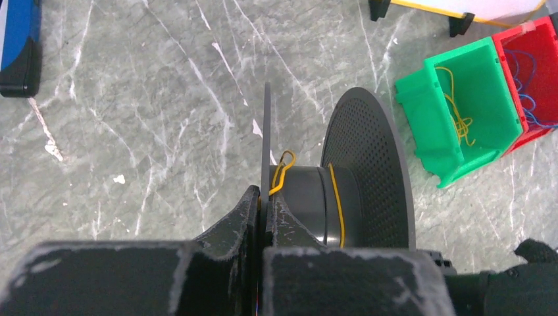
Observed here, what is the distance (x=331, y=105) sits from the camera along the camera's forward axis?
0.41 metres

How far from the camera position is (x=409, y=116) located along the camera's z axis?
43.2 cm

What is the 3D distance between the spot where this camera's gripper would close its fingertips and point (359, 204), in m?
0.06

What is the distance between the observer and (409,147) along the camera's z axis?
439mm

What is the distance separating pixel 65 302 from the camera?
0.099 feet

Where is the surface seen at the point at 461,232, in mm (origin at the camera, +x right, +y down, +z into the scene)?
(297, 118, 456)

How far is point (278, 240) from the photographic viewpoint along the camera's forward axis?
0.08 metres

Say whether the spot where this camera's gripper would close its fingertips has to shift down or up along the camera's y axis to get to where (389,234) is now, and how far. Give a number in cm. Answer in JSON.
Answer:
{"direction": "down", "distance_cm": 1.9}

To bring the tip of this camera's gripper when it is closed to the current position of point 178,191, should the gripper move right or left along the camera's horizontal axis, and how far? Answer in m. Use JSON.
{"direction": "left", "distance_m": 0.118}

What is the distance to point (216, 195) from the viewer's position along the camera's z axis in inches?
14.39

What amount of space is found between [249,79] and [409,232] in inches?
12.19

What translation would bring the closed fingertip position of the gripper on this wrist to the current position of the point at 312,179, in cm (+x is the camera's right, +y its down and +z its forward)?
(2.7, -0.5, 3.1)

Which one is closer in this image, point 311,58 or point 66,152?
point 66,152

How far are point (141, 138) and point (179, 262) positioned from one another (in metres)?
0.35

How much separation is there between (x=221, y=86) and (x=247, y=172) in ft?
0.39

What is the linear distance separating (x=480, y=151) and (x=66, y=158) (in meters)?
0.56

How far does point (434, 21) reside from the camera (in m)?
0.46

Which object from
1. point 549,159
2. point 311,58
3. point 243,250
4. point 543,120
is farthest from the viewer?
point 549,159

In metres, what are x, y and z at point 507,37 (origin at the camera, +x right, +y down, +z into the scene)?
(0.319, -0.171, 0.391)

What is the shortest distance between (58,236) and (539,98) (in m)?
0.71

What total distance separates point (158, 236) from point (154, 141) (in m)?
0.12

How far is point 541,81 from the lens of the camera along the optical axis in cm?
44.7

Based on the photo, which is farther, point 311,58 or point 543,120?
point 543,120

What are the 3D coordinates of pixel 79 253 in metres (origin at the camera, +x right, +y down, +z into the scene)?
(-0.024, 0.011, 0.034)

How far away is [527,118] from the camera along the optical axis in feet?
1.51

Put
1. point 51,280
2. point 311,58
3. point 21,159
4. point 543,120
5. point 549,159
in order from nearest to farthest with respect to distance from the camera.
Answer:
point 51,280 → point 21,159 → point 311,58 → point 543,120 → point 549,159

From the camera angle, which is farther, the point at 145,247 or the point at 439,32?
the point at 439,32
